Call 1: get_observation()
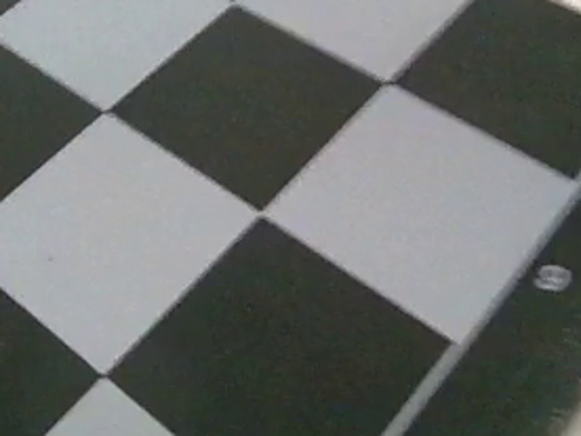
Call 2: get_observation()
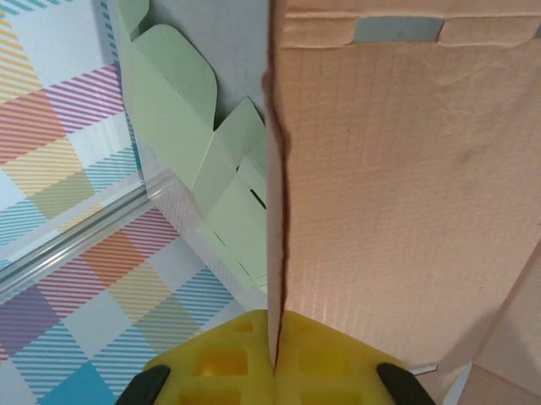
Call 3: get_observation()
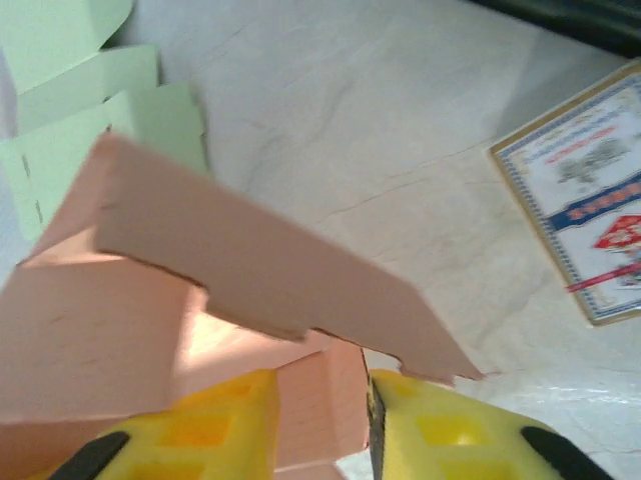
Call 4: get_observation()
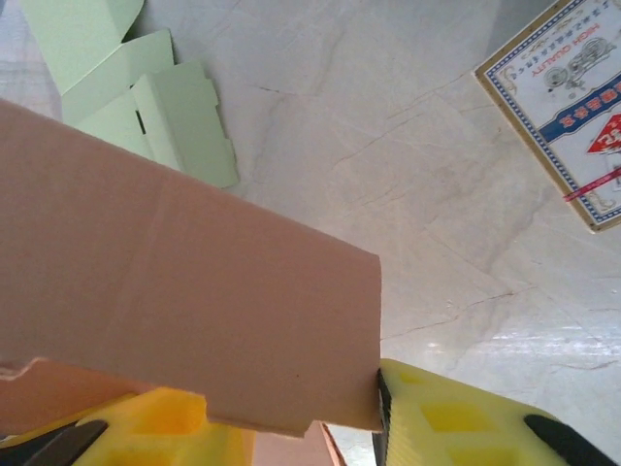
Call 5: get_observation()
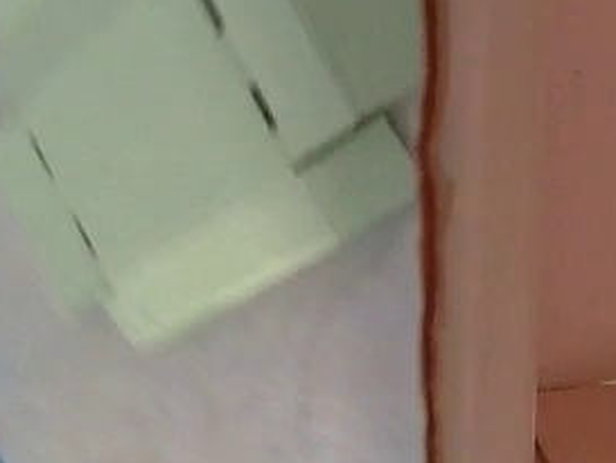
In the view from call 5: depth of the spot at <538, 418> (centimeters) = 22.8
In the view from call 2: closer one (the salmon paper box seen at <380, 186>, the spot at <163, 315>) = salmon paper box seen at <380, 186>
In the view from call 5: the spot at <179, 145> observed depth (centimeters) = 40.9
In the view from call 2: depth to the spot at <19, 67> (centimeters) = 34.4
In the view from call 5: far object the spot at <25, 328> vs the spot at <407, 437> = spot at <25, 328>
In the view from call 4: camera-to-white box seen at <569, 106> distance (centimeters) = 15.2
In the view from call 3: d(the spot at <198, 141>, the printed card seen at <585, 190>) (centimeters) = 22.8
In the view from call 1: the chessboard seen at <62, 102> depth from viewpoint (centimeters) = 16.3
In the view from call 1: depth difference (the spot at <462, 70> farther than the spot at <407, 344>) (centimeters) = 3.3
